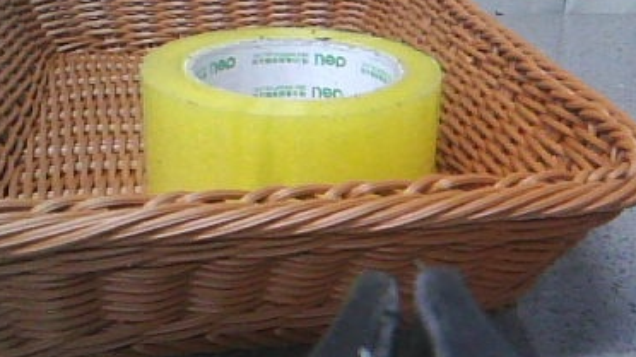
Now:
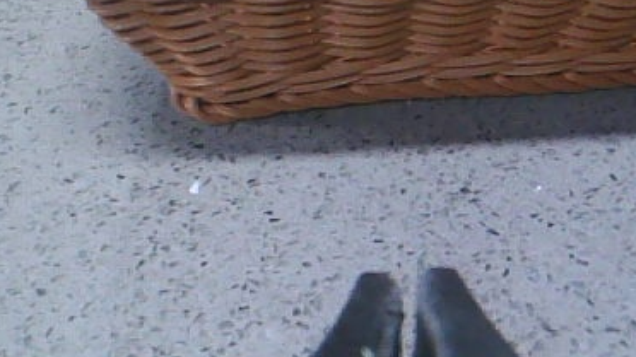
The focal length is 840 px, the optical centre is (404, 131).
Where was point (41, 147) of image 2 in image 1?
out of view
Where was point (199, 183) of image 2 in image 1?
out of view
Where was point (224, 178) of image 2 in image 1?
out of view
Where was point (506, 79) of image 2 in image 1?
[286, 331]
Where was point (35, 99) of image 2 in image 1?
out of view
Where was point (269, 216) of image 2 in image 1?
out of view
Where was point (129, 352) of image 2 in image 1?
out of view
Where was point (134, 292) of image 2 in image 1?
out of view
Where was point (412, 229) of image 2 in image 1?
out of view
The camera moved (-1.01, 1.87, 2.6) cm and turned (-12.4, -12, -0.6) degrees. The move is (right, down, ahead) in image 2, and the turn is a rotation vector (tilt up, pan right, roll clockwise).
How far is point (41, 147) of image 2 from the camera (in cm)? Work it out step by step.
In image 1: out of view, so can't triangulate
Depth by eye ≈ 23.3 cm
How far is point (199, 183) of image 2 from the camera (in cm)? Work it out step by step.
In image 1: out of view, so can't triangulate
Depth by eye ≈ 21.8 cm
